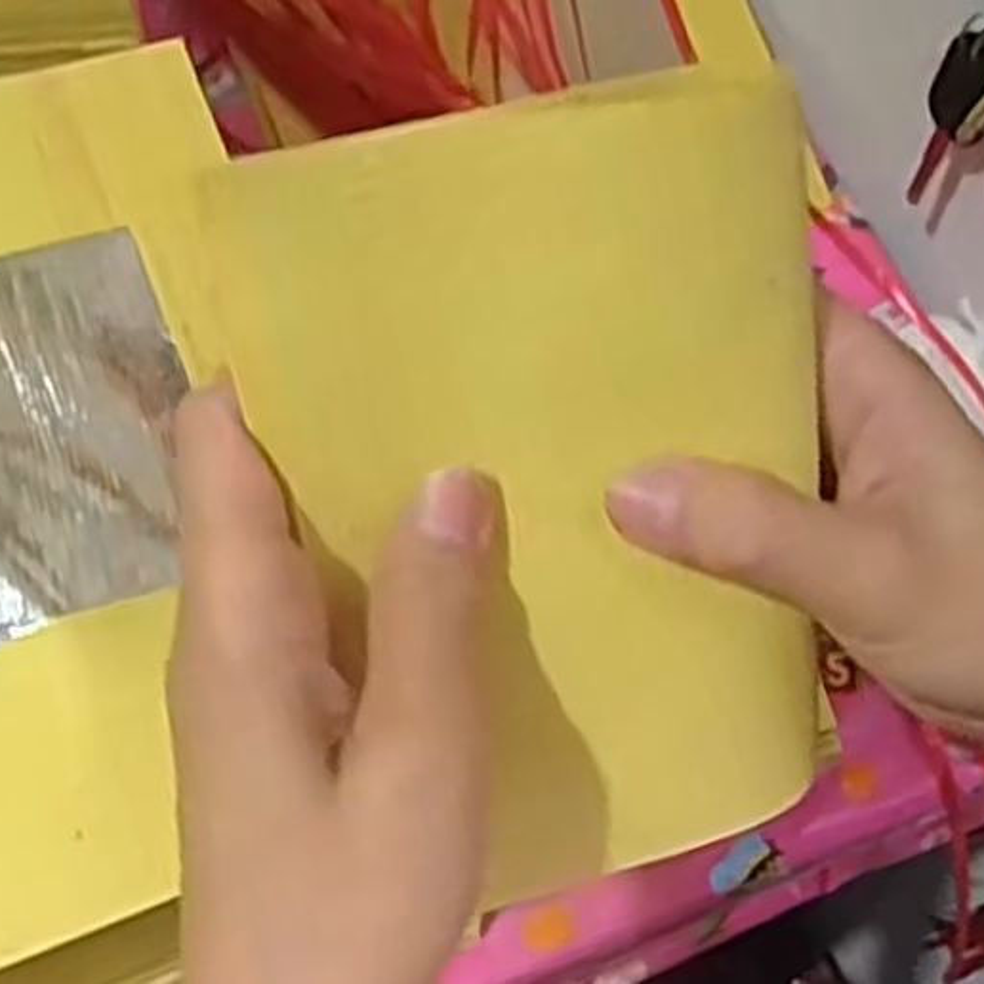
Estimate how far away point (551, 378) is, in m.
0.257
